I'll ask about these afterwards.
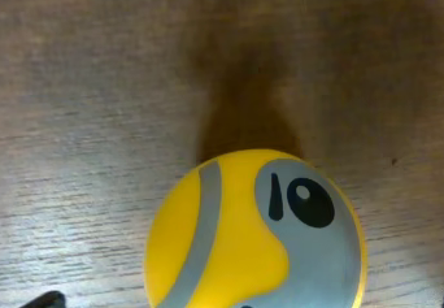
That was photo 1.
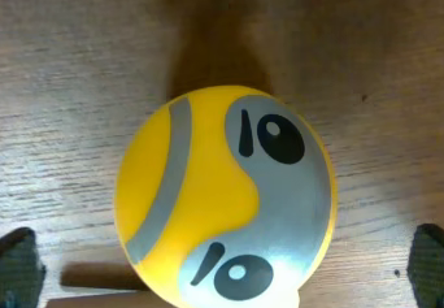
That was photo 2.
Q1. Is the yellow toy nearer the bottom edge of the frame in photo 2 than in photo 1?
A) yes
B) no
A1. B)

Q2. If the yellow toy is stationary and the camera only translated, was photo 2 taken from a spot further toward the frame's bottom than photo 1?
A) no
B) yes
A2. B)

